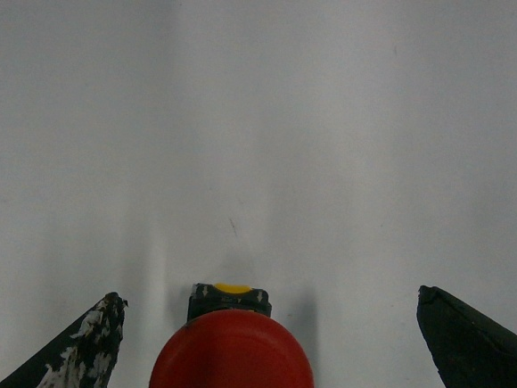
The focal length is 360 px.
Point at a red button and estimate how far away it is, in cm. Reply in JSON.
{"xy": [231, 370], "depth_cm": 8.4}
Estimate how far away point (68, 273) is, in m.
0.15
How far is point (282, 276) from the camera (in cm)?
15.3
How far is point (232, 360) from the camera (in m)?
0.08
